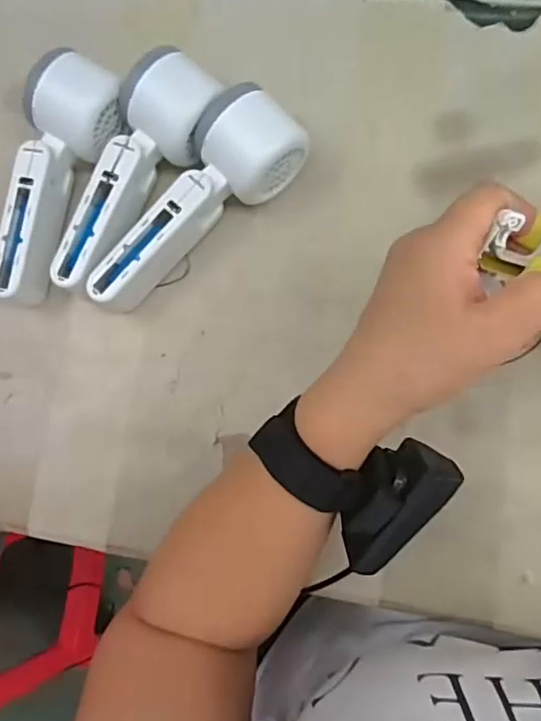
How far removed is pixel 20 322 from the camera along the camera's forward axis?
40.3cm

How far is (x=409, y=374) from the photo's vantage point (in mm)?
260

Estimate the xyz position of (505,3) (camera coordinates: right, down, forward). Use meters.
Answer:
(0.161, -0.245, 0.405)

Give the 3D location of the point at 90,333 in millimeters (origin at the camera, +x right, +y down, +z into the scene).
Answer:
(-126, -19, 403)

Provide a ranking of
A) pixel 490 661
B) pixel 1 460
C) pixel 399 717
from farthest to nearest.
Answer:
pixel 1 460
pixel 490 661
pixel 399 717

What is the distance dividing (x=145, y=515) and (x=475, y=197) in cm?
27.2

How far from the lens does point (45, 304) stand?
1.325 ft

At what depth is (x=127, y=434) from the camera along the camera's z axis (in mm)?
391

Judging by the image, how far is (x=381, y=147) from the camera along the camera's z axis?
1.307ft

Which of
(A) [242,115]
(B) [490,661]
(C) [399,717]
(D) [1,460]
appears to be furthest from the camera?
(D) [1,460]

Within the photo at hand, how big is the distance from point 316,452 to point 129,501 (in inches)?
6.37

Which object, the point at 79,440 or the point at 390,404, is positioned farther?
the point at 79,440

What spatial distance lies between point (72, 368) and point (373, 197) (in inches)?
9.24

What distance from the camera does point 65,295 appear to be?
0.405m

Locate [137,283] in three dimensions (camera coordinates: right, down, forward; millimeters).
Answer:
(-92, -53, 399)

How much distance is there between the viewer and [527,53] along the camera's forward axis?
15.64 inches

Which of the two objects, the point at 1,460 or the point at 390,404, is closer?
the point at 390,404

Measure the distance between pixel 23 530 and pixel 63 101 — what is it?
28.0 cm

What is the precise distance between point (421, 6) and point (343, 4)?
0.175ft

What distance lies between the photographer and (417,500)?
29.1 cm

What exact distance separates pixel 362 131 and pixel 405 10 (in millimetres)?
90

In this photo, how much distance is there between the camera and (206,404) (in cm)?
38.6

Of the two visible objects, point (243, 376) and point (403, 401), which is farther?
point (243, 376)
